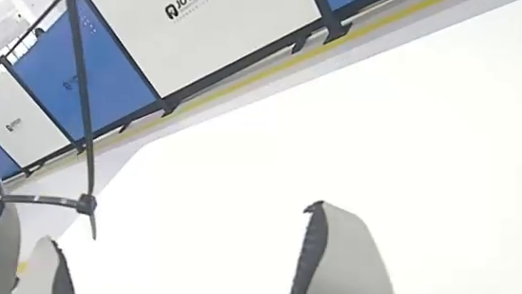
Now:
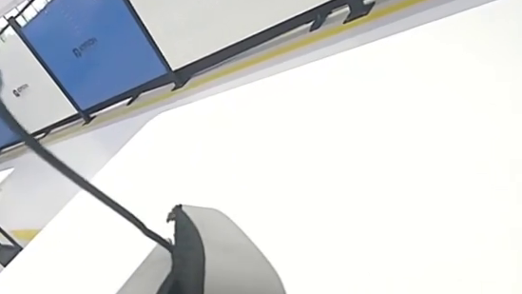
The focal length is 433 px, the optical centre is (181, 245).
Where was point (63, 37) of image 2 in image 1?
[53, 72]
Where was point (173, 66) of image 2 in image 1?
[161, 93]
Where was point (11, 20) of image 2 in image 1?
[3, 58]
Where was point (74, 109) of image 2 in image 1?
[67, 140]
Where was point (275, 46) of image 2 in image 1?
[260, 68]
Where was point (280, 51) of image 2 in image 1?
[264, 74]
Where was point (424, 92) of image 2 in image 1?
[396, 110]
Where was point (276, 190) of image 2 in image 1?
[263, 210]
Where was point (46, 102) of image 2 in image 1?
[39, 135]
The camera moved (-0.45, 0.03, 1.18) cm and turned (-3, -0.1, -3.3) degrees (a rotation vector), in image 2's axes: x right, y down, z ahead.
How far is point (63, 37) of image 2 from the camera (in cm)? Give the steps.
Match in image 1: (53, 72)
Lens distortion: small
Without the rotation = (53, 72) rotated by (3, 0.1, 3.3) degrees = (62, 38)
Parallax in x = 62 - 63 = -1 px, too small to triangulate
Estimated depth: about 328.7 cm
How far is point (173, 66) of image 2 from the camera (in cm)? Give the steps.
Match in image 1: (161, 93)
Lens distortion: small
Without the rotation = (161, 93) rotated by (3, 0.1, 3.3) degrees = (171, 66)
Parallax in x = 171 - 173 = -2 px, too small to triangulate
Estimated depth: about 298.1 cm
